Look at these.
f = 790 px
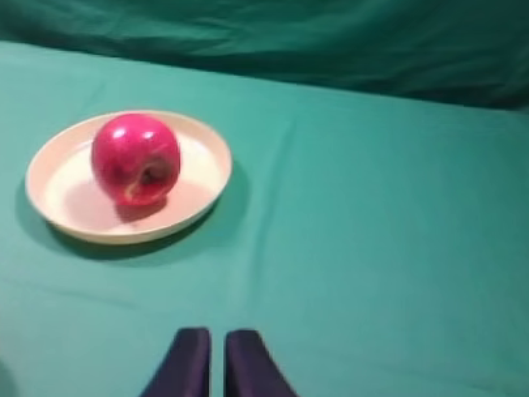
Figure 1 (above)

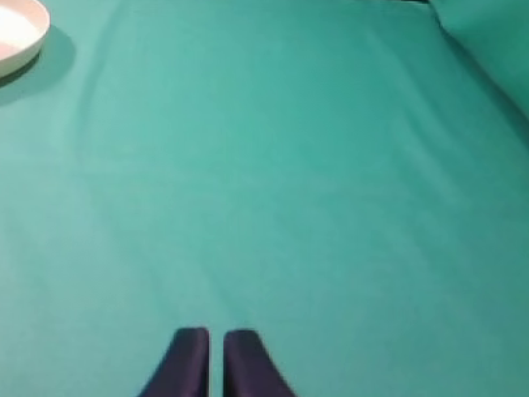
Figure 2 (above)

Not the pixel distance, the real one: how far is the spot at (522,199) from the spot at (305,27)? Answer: About 25.2 cm, straight-line.
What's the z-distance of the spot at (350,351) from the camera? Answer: 33.2 cm from the camera.
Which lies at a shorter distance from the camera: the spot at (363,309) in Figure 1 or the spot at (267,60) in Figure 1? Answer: The spot at (363,309) in Figure 1 is in front.
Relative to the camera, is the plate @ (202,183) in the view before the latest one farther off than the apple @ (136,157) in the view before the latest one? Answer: yes
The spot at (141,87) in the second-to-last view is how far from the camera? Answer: Maybe 77.4 cm.
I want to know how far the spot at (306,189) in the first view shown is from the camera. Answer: Maybe 65.9 cm.
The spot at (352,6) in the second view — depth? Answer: 70.4 cm, roughly.
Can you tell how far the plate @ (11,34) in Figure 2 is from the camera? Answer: 54.9 cm from the camera.
